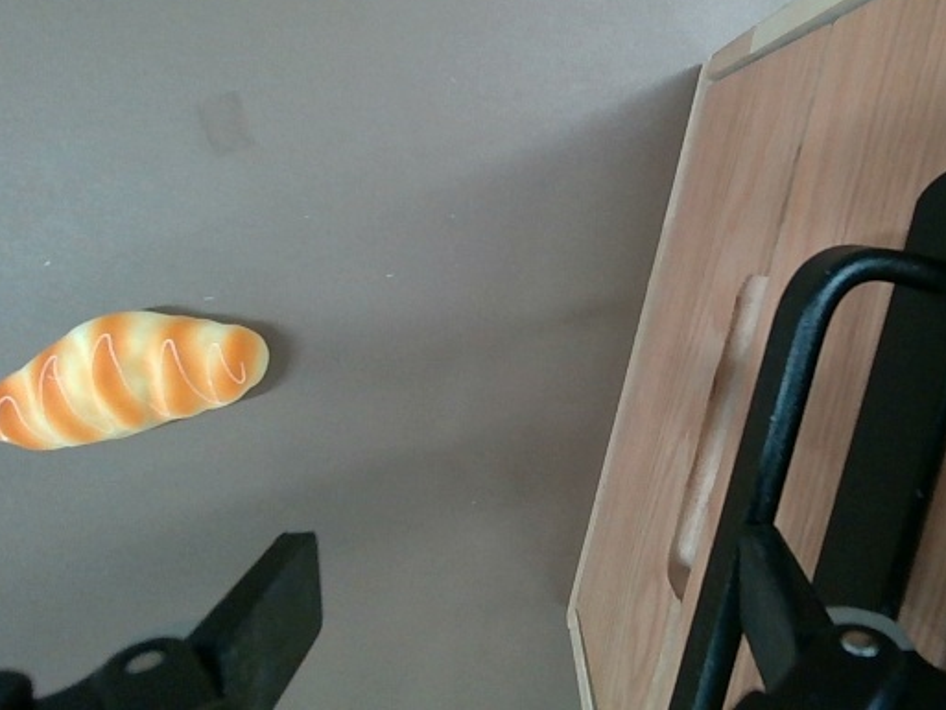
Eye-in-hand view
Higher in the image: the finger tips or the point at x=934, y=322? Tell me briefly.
In the image, the point at x=934, y=322 appears higher than the finger tips.
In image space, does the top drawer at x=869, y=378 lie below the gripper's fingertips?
No.
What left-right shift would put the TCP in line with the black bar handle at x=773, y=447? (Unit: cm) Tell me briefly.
Should be 5.2cm to the right.
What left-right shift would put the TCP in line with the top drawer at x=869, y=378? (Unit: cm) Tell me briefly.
Should be 8.0cm to the right.
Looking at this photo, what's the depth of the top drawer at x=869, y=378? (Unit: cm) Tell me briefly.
Its depth is about 16.7cm.
